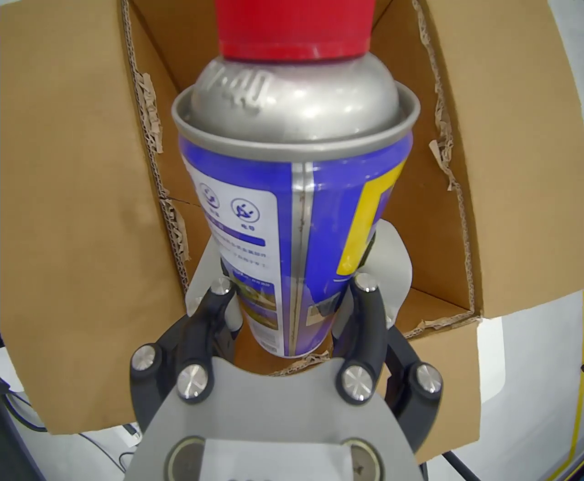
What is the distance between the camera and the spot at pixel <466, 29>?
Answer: The spot at pixel <466, 29> sits about 15.3 centimetres away.
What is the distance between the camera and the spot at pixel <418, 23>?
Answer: The spot at pixel <418, 23> sits about 16.1 centimetres away.
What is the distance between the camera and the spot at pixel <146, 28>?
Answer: The spot at pixel <146, 28> sits about 16.0 centimetres away.
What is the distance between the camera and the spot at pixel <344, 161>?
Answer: The spot at pixel <344, 161> sits about 4.9 centimetres away.
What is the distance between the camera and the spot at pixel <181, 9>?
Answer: The spot at pixel <181, 9> sits about 15.5 centimetres away.
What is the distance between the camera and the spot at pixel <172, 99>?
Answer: The spot at pixel <172, 99> sits about 20.9 centimetres away.
